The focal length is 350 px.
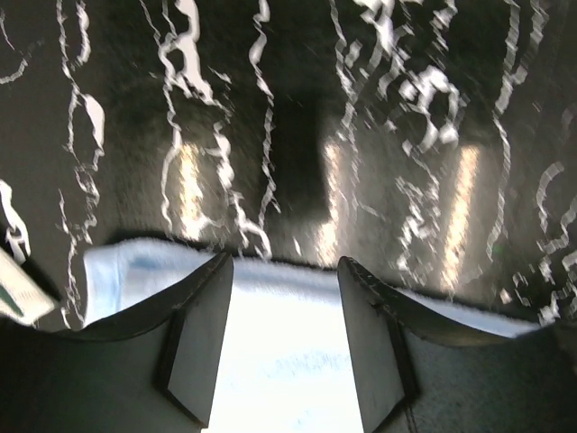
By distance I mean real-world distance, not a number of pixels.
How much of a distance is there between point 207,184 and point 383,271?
0.393 feet

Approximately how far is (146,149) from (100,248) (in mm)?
69

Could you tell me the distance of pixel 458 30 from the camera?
0.179 metres

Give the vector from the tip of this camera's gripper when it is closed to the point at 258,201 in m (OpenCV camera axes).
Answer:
(-0.016, -0.030, 0.056)

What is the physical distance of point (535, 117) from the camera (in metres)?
0.194

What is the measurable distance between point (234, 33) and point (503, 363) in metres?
0.183

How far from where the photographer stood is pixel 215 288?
11.5cm

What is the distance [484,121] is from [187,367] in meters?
0.194

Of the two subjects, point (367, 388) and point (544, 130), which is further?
point (544, 130)

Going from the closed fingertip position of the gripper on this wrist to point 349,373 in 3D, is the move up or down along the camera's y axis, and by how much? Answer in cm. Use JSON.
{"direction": "down", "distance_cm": 7.9}

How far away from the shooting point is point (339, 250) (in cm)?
21.6

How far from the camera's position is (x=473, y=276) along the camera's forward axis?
0.224 metres

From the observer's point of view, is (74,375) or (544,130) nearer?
(74,375)

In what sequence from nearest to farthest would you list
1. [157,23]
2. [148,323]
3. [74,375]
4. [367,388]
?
[74,375] → [148,323] → [367,388] → [157,23]

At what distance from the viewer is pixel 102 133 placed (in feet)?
0.625

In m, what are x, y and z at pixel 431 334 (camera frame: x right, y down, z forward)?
(0.028, 0.023, 0.069)

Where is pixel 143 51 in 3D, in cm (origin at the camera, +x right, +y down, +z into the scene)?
(-7.5, -8.6, 17.9)

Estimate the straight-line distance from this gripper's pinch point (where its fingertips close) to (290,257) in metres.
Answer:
0.067

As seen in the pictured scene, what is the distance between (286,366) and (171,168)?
0.469 ft

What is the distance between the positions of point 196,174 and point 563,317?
25.7cm

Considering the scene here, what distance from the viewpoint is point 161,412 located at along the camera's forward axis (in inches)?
2.86

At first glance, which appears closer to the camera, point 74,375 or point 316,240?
point 74,375

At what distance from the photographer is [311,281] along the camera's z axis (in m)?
0.215

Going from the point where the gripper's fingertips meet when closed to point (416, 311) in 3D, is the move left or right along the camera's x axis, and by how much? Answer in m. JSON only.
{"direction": "right", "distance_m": 0.033}

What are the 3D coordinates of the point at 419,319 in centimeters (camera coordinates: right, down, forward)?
(3.0, 2.3, 8.0)

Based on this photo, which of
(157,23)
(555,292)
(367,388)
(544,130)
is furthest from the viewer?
(555,292)

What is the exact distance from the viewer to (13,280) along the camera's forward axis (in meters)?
0.209
